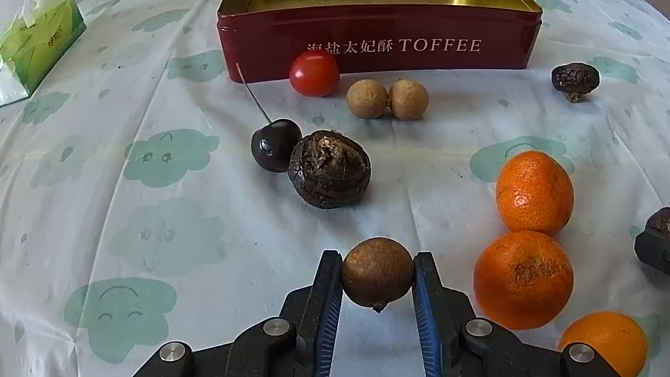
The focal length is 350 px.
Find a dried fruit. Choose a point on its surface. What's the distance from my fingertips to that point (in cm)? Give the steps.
Where the fingertips would meet: pixel (375, 261), depth ≈ 13.1 cm
Dried fruit: pixel (378, 268), depth ≈ 10.8 cm
Forward = object depth − fingertip depth = 10.8 − 13.1 = -2.3 cm
Right of the fingertips ≈ 0.1 cm
Down from the fingertips ≈ -0.4 cm
Total distance = √(forward² + right² + down²) = √((-2.3)² + 0.1² + (-0.4)²) = 2.3 cm
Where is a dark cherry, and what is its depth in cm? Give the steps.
Pixel: (275, 139)
Edge pixels: (262, 167), (285, 118)
Size in pixels = √((285 − 262)² + (167 − 118)²) = 54 px
Real size ≈ 2.7 cm
Distance = focal length × real size ÷ size in pixels = 350 × 2.7 ÷ 54 = 17.5 cm
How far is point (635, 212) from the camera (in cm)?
16.9
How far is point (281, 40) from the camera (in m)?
0.201
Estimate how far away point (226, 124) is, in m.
0.196
